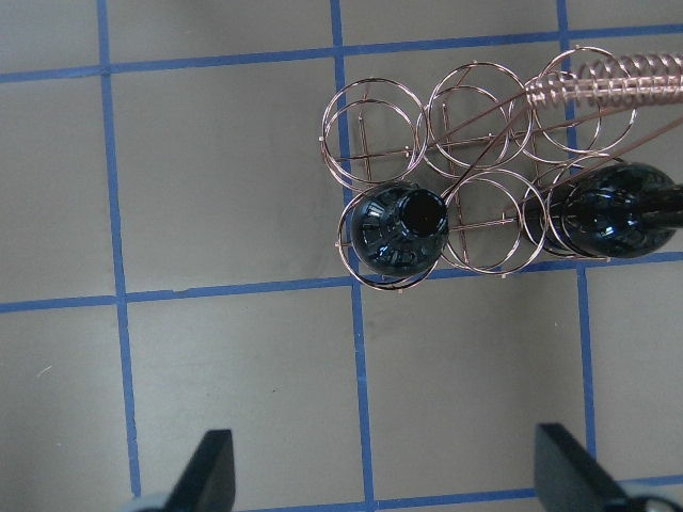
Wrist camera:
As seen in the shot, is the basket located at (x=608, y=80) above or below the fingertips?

above

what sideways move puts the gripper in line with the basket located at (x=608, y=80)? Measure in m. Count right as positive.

+0.091

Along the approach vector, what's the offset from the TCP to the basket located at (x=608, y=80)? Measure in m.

0.042

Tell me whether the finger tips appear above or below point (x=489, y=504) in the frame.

above

